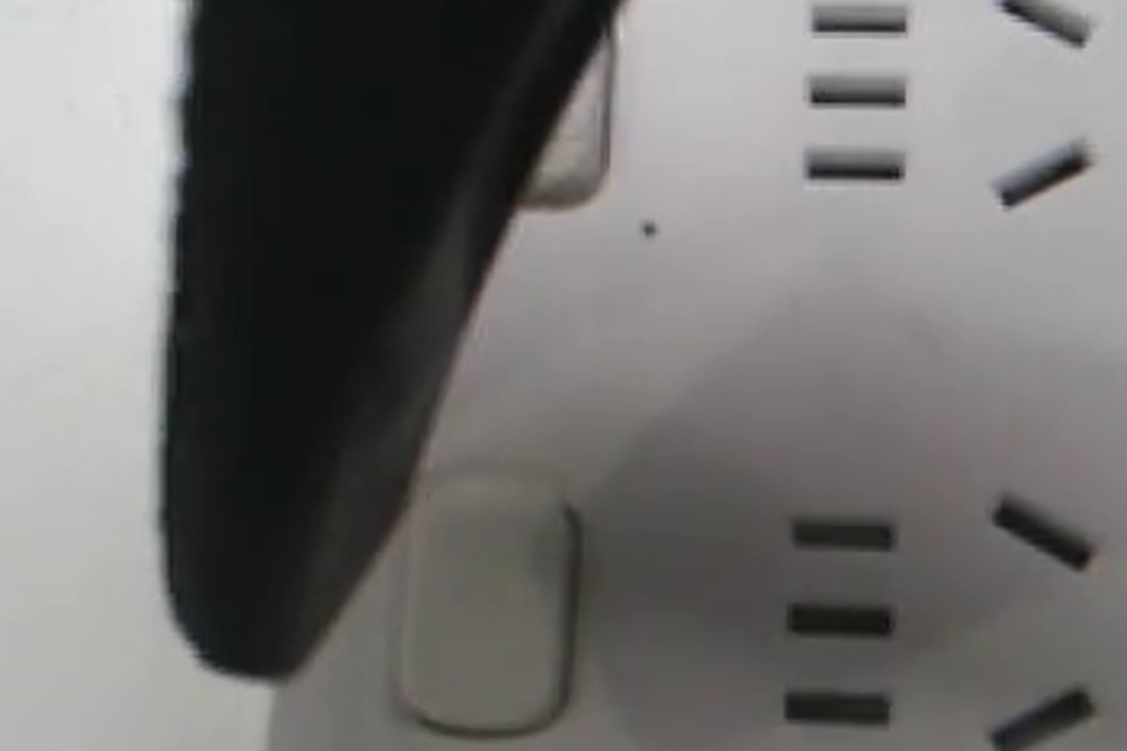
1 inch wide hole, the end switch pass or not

Yes.

